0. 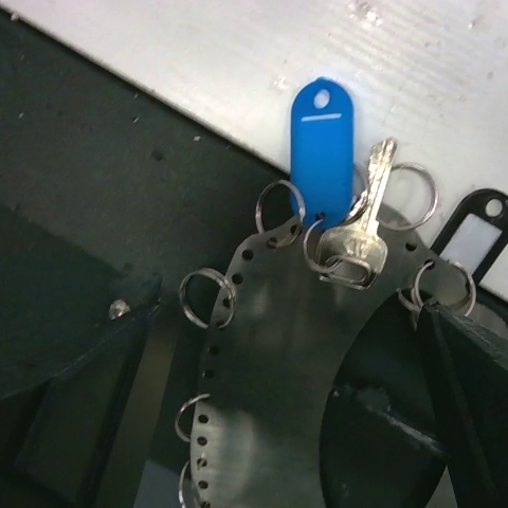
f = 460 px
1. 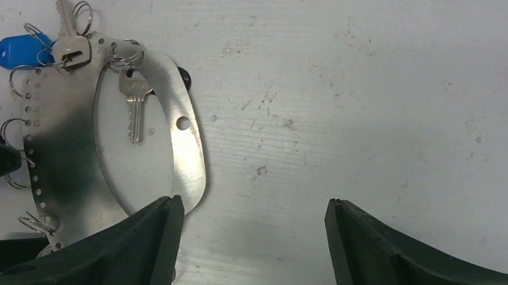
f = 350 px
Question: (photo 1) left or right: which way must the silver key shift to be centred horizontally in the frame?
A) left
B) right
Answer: B) right

